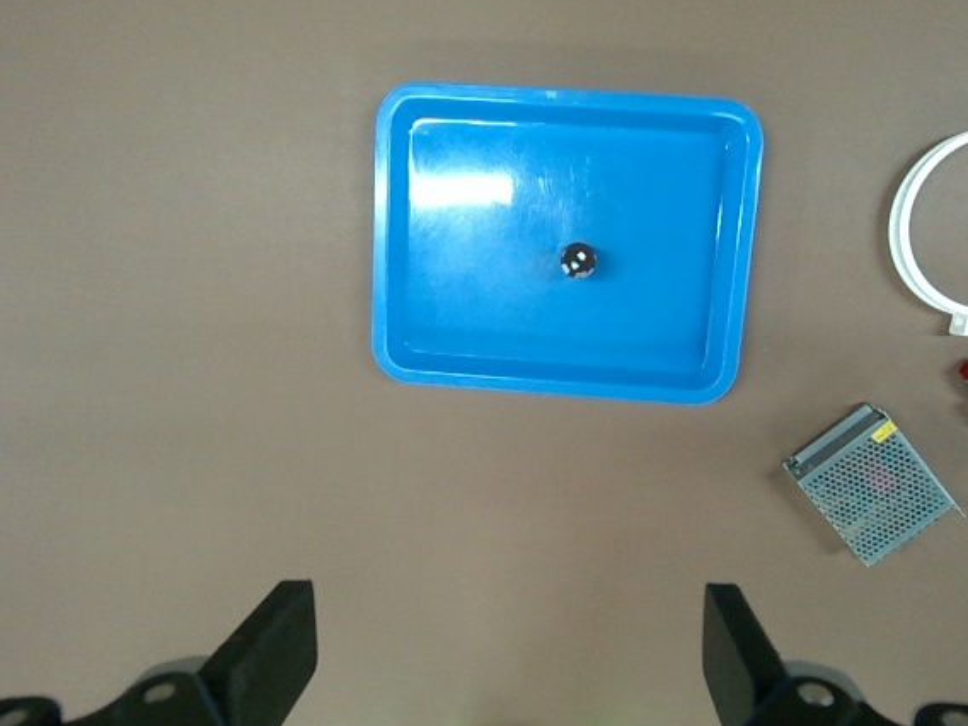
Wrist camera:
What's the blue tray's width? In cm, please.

33.6 cm

